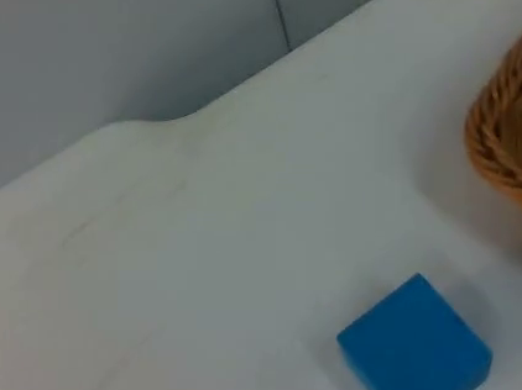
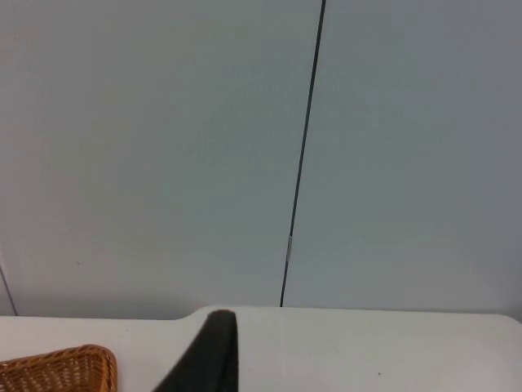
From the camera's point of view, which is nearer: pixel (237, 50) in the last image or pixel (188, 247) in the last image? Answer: pixel (237, 50) in the last image
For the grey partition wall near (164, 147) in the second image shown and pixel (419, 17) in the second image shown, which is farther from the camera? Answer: grey partition wall near (164, 147) in the second image shown
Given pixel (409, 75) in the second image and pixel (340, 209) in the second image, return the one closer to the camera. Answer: pixel (409, 75) in the second image
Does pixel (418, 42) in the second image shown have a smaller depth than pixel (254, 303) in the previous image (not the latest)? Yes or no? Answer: no
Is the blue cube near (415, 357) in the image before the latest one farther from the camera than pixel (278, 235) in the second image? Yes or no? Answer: no
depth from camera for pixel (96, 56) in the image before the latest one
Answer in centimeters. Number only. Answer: 44.5
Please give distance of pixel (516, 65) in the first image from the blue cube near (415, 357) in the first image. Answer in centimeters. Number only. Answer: 15.2
